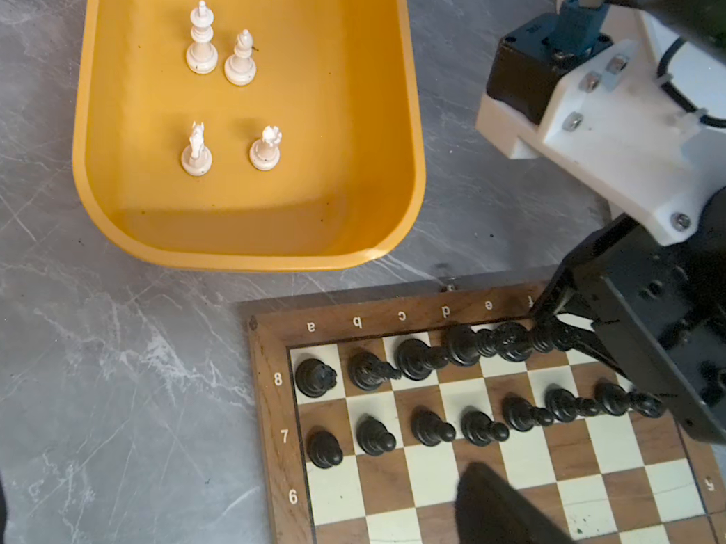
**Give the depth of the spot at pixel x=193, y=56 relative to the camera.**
26.1 centimeters

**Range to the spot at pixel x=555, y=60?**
20.1 centimeters

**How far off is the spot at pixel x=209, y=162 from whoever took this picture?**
25.6 centimeters

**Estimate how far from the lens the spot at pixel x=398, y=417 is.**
26.2 centimeters

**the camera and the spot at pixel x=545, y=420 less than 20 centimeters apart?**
no

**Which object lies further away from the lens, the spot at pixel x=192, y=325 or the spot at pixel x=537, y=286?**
the spot at pixel x=537, y=286

